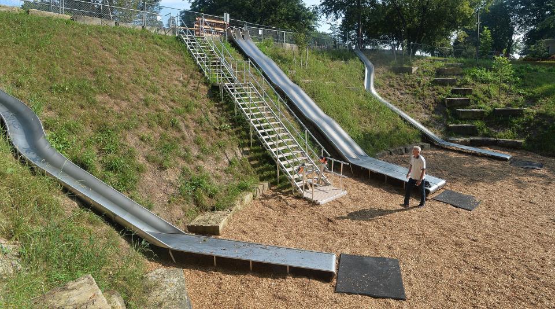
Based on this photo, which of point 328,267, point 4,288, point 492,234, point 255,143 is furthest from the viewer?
point 255,143

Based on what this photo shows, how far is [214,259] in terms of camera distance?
5.66m

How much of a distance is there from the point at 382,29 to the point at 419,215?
2922 centimetres

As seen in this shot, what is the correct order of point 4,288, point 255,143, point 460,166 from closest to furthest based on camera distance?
point 4,288 → point 255,143 → point 460,166

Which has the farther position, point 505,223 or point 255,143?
point 255,143

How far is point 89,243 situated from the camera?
4.75 metres

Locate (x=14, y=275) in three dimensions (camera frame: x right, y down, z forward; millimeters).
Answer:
(-2732, 1256, 3582)

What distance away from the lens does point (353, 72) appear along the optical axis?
1884 centimetres

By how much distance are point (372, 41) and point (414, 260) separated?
61.4 ft

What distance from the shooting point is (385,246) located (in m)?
6.39

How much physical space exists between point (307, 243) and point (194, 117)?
5.10 metres

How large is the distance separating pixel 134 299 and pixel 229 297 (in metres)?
1.26

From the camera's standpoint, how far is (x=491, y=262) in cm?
579

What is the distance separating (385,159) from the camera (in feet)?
42.0

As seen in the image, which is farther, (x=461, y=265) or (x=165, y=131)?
(x=165, y=131)

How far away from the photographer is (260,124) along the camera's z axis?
10102mm

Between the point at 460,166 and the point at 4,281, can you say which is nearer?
the point at 4,281

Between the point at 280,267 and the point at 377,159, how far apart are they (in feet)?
23.4

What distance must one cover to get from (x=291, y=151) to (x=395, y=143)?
251 inches

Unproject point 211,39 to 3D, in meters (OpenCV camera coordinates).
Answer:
(-2.79, -4.87, 14.57)

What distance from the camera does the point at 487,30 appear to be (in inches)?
1185

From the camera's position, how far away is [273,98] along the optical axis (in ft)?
41.6

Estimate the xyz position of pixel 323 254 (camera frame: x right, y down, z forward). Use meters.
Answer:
(0.77, 1.68, 5.82)
